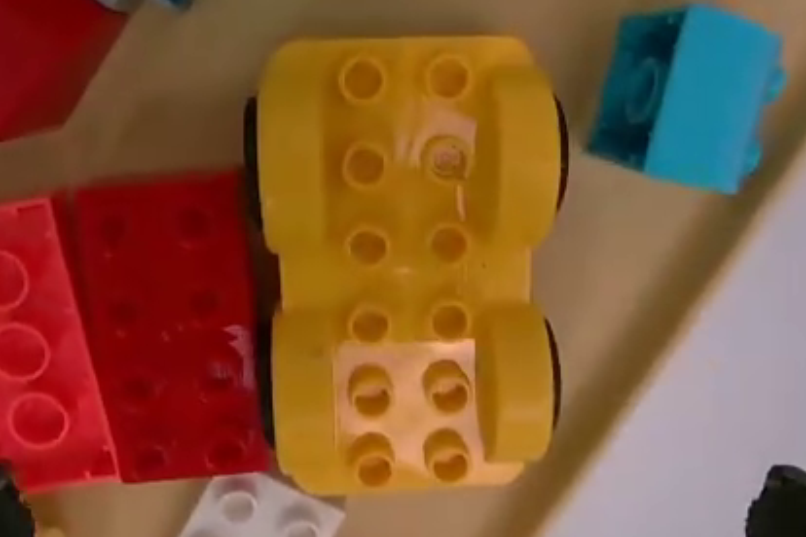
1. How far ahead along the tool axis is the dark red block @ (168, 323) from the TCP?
6.0cm.
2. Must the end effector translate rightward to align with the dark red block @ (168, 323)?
No.
